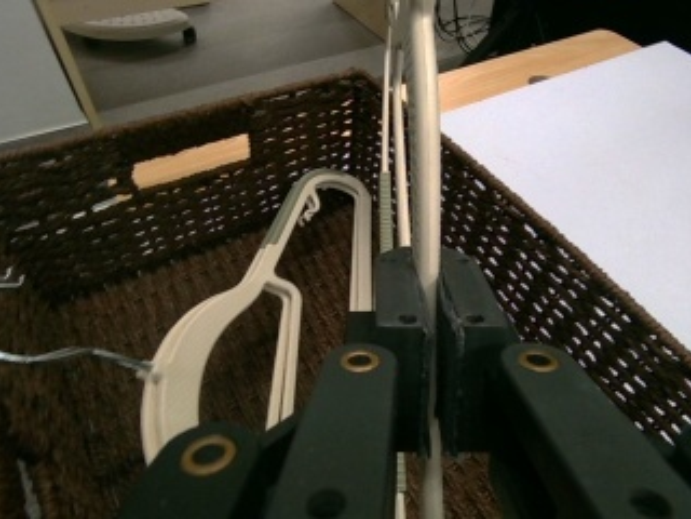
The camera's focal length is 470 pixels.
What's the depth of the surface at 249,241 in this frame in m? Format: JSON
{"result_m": 0.381}
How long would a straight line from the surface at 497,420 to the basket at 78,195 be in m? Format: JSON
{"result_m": 0.295}
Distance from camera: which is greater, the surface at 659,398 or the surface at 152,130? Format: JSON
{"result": "surface at 152,130"}
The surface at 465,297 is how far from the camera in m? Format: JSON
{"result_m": 0.085}
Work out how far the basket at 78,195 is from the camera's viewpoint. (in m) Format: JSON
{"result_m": 0.295}
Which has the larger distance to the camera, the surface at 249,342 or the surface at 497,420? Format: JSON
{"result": "surface at 249,342"}
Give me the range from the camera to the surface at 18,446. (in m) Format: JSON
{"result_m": 0.192}
